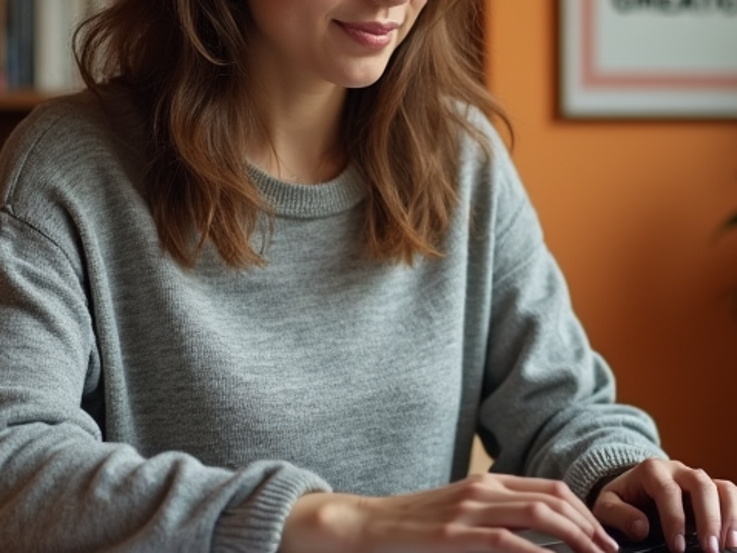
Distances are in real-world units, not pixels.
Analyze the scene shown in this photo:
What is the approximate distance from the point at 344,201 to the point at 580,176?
1443 mm

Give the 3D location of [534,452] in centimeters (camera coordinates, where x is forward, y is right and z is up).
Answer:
(150, 16, -17)

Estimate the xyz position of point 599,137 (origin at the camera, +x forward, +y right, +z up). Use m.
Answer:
(2.91, 0.44, 0.27)

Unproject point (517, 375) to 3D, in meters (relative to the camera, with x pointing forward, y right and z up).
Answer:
(1.55, 0.15, -0.10)

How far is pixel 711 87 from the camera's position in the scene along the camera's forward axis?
9.53 feet

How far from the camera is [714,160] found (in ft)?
9.55

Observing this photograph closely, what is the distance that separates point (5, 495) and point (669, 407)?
202 cm

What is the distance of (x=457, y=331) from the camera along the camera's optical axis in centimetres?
155

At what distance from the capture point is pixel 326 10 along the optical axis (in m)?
1.42

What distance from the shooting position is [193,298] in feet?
4.68

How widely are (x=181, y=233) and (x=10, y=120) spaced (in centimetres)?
192

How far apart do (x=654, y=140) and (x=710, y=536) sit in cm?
189

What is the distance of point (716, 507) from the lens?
3.66ft

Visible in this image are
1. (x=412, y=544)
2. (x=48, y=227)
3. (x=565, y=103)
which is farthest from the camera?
(x=565, y=103)

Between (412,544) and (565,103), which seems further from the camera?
(565,103)

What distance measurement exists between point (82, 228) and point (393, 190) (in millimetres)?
327

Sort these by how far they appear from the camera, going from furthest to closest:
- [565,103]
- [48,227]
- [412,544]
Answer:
[565,103] > [48,227] > [412,544]

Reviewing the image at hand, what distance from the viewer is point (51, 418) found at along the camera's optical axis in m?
1.19

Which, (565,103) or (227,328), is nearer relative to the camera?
(227,328)

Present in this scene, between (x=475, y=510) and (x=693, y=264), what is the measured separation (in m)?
1.99

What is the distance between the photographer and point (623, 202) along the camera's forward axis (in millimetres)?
2905

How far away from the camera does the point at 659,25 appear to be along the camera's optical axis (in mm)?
2902
